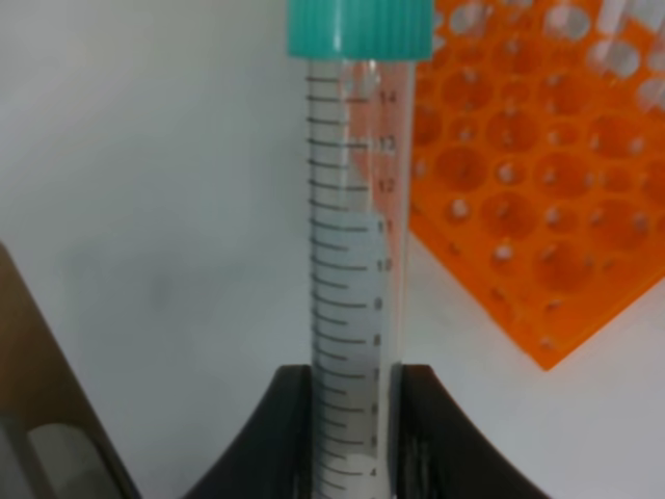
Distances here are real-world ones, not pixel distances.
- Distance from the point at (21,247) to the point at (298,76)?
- Close to 8.8 in.
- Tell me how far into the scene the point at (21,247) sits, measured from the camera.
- Its depth is about 16.8 in.
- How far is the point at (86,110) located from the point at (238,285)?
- Around 7.4 in, point to point.
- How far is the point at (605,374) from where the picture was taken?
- Depth: 13.5 in.
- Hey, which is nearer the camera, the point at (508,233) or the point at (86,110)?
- The point at (508,233) is nearer.
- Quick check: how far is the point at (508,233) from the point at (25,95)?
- Looks like 14.6 in.
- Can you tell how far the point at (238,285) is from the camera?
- Looks like 15.6 in.
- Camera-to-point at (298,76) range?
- 18.0 in from the camera.
